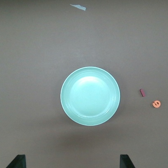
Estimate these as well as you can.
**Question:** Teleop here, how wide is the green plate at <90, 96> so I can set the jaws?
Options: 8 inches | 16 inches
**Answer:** 8 inches

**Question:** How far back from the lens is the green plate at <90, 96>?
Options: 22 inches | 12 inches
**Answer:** 22 inches

